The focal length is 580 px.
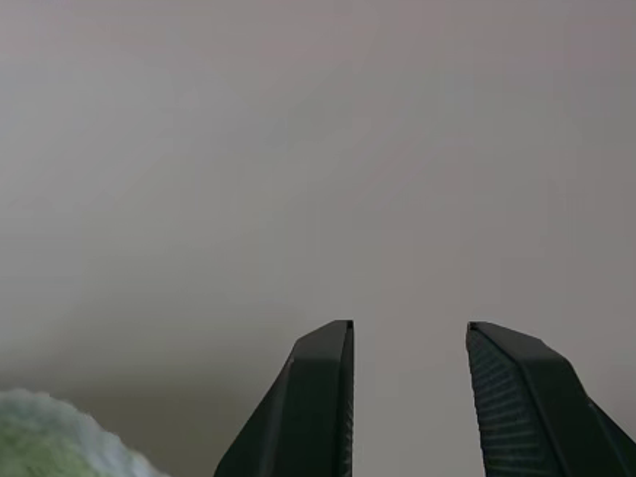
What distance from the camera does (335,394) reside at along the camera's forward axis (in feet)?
0.226

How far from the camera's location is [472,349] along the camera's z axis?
94 mm

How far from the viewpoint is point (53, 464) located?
16.9cm

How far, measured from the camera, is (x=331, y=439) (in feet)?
0.205

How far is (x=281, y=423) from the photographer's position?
65 millimetres

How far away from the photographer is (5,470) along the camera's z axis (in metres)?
0.171

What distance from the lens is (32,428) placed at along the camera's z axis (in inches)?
7.05

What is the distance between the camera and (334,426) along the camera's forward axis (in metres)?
0.064

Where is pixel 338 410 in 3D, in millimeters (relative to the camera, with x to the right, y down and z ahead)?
(2, 21, 67)

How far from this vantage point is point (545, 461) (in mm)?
61
